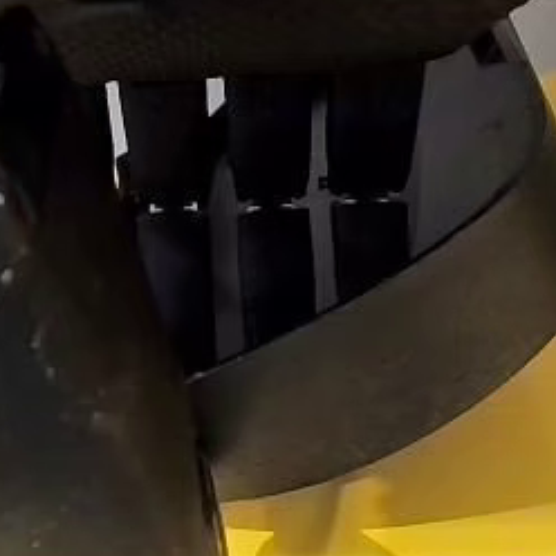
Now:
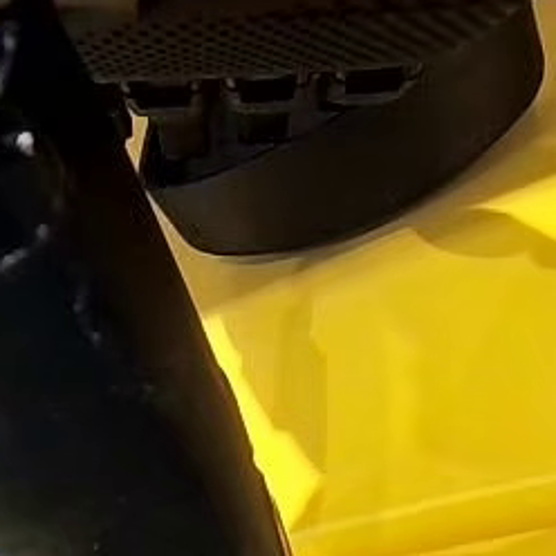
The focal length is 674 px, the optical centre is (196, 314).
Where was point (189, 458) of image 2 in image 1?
on the gripper
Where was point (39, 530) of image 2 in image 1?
on the gripper
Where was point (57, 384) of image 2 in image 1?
on the gripper
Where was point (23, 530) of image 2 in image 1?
on the gripper
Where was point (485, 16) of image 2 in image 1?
on the gripper
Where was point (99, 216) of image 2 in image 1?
on the gripper
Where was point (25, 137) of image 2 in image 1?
on the gripper
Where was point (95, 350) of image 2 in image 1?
on the gripper
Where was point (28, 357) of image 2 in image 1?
on the gripper
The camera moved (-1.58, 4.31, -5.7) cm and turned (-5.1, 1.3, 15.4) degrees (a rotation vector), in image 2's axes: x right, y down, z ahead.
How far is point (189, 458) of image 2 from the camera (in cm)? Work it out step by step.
Same point in image 1: it moves with the camera, so can't triangulate
Estimated depth ~ 7.4 cm
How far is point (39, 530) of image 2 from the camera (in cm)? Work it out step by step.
Same point in image 1: it moves with the camera, so can't triangulate
Estimated depth ~ 7.0 cm
